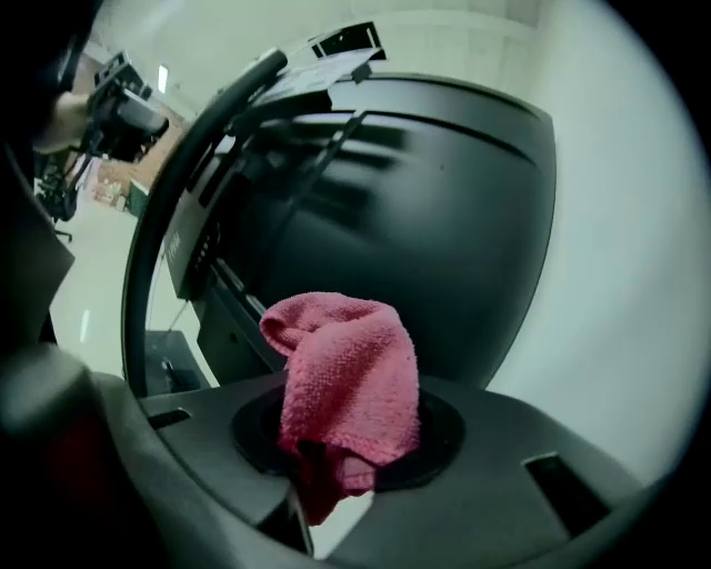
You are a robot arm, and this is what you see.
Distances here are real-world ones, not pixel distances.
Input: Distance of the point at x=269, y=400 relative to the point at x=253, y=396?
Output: 7 mm
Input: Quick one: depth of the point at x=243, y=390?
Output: 60 mm
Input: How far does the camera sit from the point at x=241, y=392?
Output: 58 mm
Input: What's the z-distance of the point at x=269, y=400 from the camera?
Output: 60 mm
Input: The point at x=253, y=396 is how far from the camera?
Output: 58 mm
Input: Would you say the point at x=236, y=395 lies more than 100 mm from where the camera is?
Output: no
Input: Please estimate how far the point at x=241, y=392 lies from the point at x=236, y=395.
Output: 3 mm
